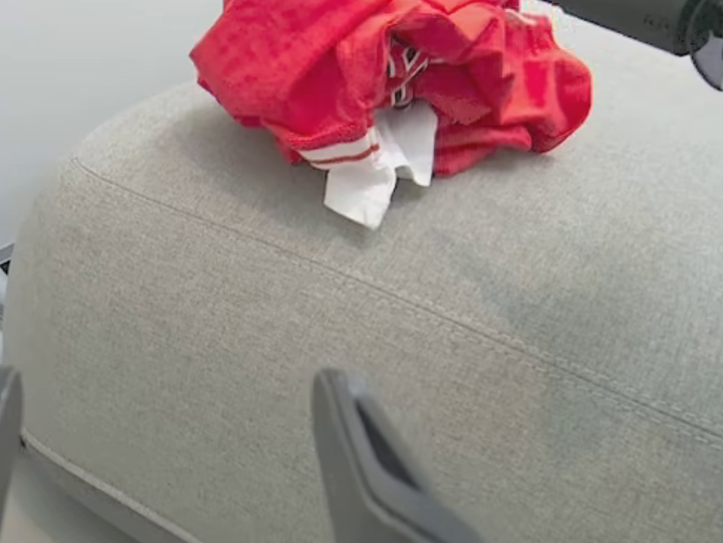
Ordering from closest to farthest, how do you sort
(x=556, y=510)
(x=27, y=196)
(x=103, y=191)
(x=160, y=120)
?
(x=556, y=510)
(x=103, y=191)
(x=160, y=120)
(x=27, y=196)

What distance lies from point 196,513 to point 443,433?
0.174 meters

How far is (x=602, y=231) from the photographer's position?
0.450 metres

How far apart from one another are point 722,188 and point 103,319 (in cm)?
39.9

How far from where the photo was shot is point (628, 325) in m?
0.394

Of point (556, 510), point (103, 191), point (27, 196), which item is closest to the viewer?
point (556, 510)

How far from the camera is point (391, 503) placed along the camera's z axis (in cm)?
8.3

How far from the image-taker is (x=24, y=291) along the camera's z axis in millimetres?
455

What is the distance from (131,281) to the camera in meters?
0.414

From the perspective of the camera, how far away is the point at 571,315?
1.292 feet

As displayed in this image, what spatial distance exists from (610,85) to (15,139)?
22.09 inches

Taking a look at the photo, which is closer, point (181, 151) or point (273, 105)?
point (273, 105)

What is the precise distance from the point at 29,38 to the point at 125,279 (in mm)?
427

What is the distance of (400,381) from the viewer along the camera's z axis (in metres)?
0.380

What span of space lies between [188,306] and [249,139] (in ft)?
0.390

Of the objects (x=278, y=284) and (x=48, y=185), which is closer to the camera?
(x=278, y=284)

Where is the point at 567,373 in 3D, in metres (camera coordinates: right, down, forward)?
(0.093, 0.049, 0.377)

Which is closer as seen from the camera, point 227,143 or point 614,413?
point 614,413

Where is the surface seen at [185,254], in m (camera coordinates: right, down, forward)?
(-0.098, -0.012, 0.409)

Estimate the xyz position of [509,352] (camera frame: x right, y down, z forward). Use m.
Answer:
(0.068, 0.040, 0.380)

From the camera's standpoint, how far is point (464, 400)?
37.6 centimetres

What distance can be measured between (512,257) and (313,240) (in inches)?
3.99

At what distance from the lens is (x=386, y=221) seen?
42.2cm
